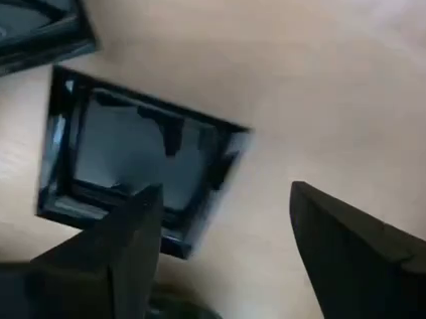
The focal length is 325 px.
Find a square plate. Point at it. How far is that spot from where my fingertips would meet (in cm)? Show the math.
Where the fingertips would meet: at (224, 195), depth ≈ 10.9 cm
Square plate: at (137, 162), depth ≈ 12.3 cm
Ahead = object depth - fingertip depth = 12.3 - 10.9 = 1.4 cm
Right of the fingertips ≈ -3.1 cm
Down from the fingertips ≈ -1.0 cm
Straight-line distance = √(ahead² + right² + down²) = √(1.4² + (-3.1)² + (-1.0)²) = 3.5 cm
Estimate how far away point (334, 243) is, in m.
0.08
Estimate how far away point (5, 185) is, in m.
0.14
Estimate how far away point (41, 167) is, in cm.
12.9
